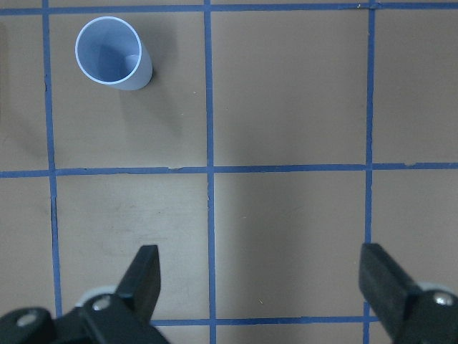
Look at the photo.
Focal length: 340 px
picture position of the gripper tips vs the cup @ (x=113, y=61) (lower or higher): lower
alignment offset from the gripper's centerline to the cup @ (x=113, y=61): 19.3 centimetres to the left, 12.6 centimetres up
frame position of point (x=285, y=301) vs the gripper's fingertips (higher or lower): lower
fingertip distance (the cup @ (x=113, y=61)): 41.8 centimetres
